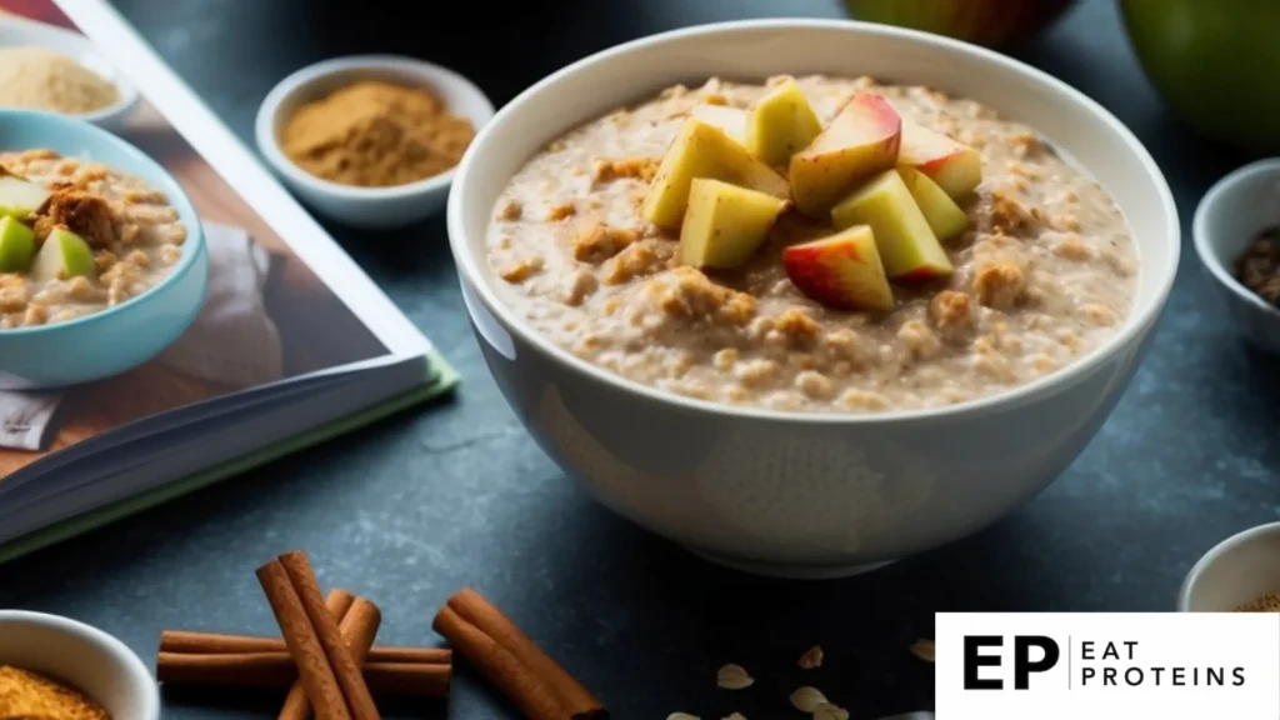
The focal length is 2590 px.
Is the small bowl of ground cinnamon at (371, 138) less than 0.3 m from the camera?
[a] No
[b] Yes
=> a
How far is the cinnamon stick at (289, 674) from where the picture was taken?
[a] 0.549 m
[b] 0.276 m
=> a
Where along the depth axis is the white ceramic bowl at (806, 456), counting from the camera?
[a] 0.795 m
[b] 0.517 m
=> b
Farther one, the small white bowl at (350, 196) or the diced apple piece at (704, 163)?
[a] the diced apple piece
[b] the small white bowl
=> b
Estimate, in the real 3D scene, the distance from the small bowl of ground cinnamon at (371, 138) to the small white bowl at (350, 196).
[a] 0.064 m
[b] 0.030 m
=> b
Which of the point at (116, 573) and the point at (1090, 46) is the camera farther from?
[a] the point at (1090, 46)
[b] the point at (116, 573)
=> a
